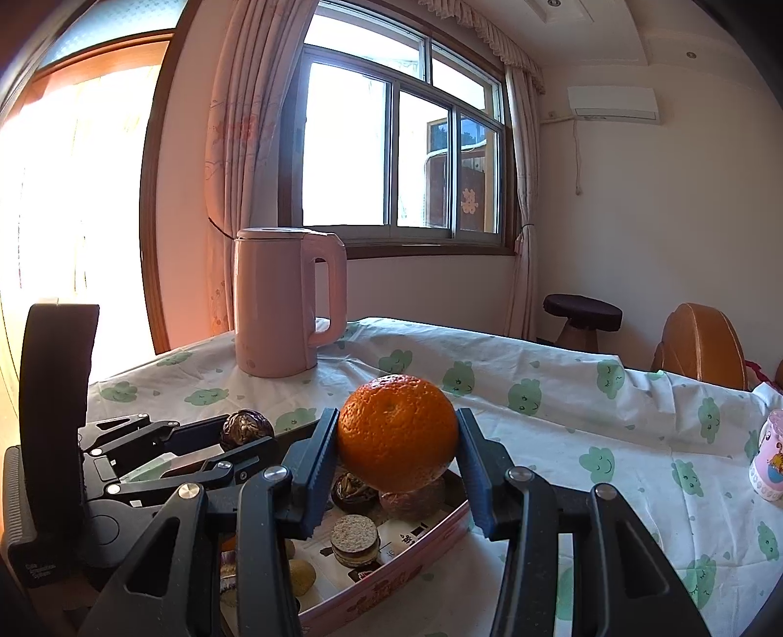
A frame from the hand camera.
1. would the orange be more than 2cm across
Yes
2. I'm trying to figure out if the dark wrinkled fruit near (245, 425) or the orange is closer to the camera. Which? Answer in a sentence.
Of the dark wrinkled fruit near (245, 425) and the orange, nearest the camera position is the orange.
